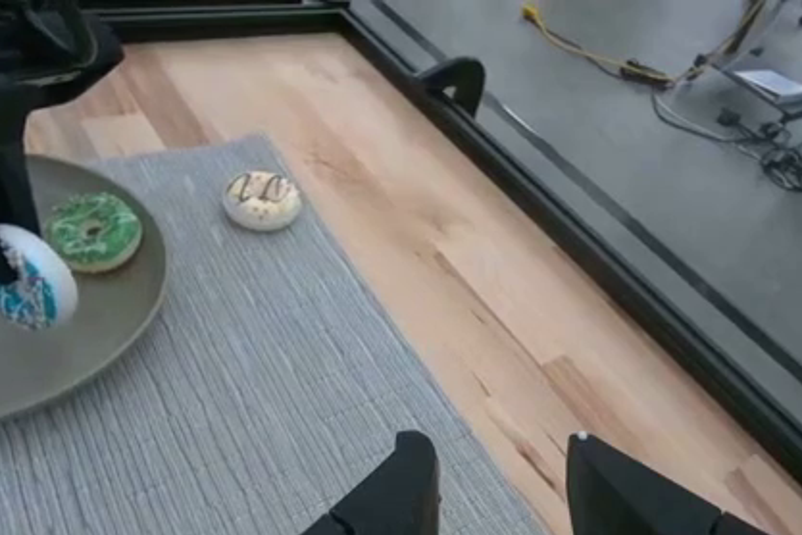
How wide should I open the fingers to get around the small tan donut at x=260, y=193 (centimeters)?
About 4.9 cm.
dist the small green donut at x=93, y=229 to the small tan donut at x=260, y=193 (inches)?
About 4.1 in.
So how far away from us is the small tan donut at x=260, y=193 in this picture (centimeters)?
About 41.1 cm.
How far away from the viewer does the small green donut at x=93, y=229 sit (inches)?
About 13.6 in.
